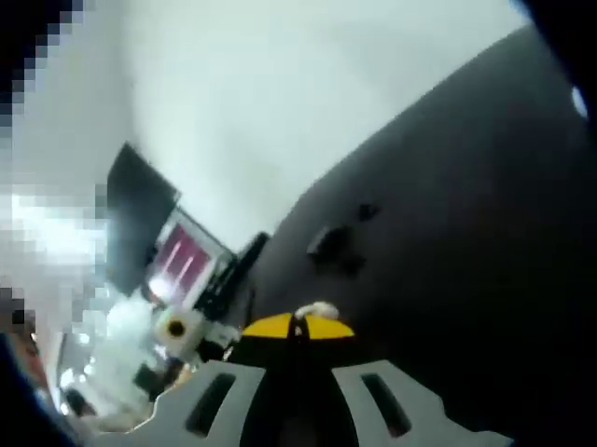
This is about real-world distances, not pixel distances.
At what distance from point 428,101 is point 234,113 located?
0.712m

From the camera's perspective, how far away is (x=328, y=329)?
89 millimetres

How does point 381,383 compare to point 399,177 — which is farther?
point 399,177

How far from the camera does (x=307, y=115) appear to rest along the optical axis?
1.922ft

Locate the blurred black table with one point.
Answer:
[485,233]

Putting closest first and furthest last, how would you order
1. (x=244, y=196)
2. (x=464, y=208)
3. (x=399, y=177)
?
1. (x=464, y=208)
2. (x=399, y=177)
3. (x=244, y=196)

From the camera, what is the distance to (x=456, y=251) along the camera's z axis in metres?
0.092

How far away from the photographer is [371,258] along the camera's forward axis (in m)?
0.169

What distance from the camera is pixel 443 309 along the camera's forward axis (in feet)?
0.253

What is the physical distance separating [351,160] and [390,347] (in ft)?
1.661

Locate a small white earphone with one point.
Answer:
[317, 310]

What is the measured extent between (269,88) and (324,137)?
0.859ft

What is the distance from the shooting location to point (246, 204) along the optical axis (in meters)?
1.246

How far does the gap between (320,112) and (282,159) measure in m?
0.302

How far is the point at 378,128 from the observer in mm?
509

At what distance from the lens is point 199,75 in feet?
1.906

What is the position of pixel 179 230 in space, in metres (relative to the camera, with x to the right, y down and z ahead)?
(-0.480, 0.024, 0.684)

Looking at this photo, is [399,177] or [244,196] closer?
[399,177]

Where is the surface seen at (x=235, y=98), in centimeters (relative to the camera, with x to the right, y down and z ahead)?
(-25.3, -49.8, 63.1)
